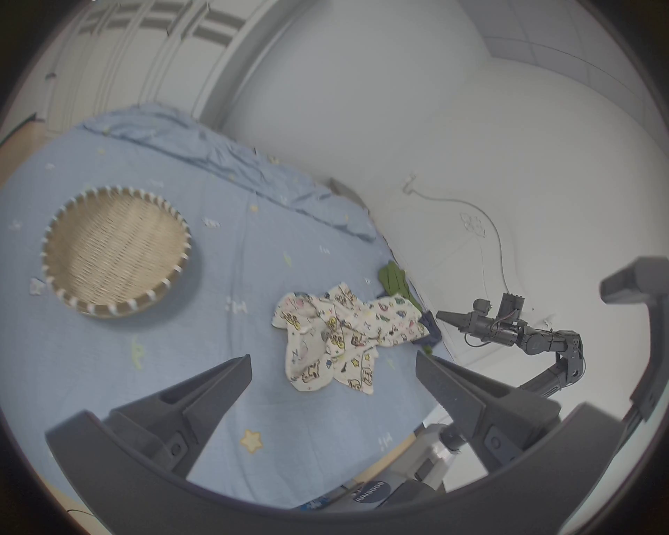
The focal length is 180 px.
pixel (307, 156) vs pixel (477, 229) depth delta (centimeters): 64
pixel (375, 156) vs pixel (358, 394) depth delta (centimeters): 132
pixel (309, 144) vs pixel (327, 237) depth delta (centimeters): 67
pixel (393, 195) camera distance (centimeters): 148
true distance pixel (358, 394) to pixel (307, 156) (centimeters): 181
